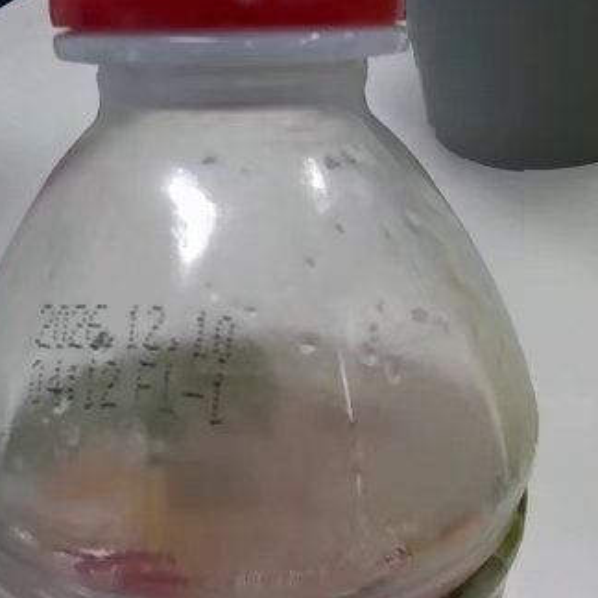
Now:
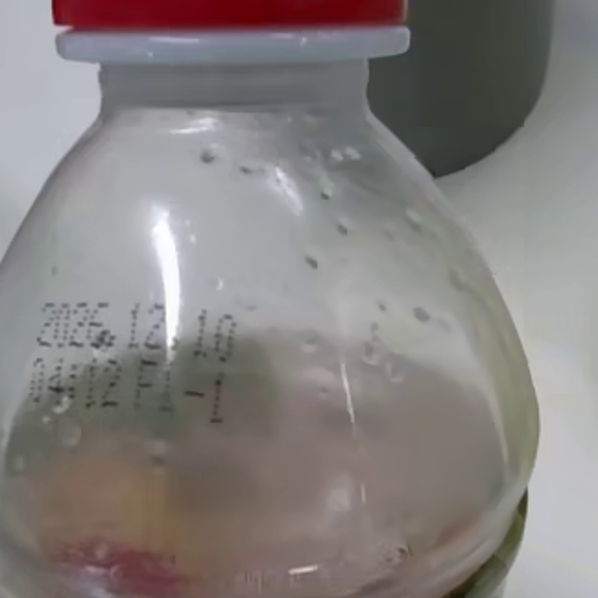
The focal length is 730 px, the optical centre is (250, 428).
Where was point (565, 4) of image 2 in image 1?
out of view
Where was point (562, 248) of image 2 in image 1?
out of view
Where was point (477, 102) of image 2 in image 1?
out of view
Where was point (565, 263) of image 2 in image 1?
out of view
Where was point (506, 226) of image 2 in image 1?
out of view
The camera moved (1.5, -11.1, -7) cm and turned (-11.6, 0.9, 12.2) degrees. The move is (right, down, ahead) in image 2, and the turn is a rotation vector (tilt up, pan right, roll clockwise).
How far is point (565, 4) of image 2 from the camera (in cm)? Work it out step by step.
Match in image 1: out of view, so can't triangulate
Depth ≈ 44.2 cm
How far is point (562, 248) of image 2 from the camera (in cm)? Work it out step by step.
Match in image 1: out of view, so can't triangulate
Depth ≈ 39.5 cm
